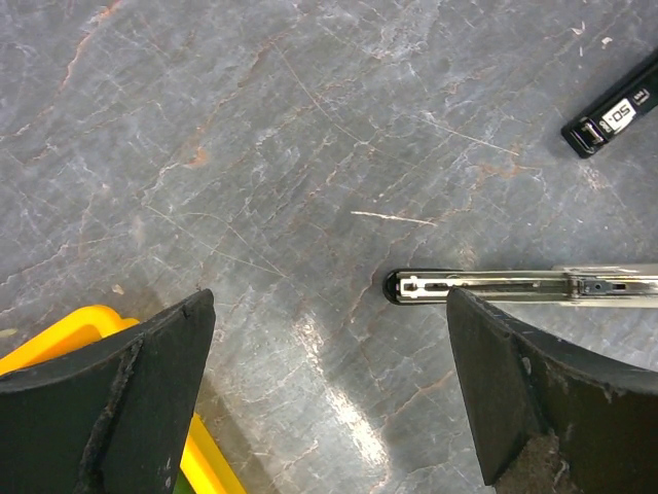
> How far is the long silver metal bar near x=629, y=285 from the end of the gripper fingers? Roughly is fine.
0.27 metres
